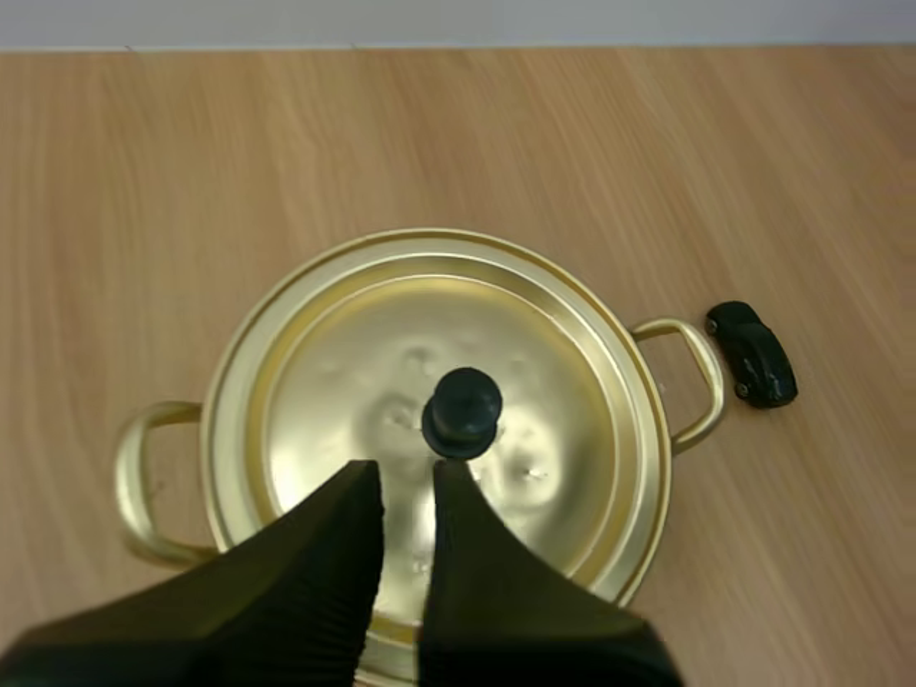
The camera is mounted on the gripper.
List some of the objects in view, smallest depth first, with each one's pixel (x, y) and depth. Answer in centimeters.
- gold metal pot: [341, 362]; 20.8 cm
- black toy car: [763, 374]; 30.6 cm

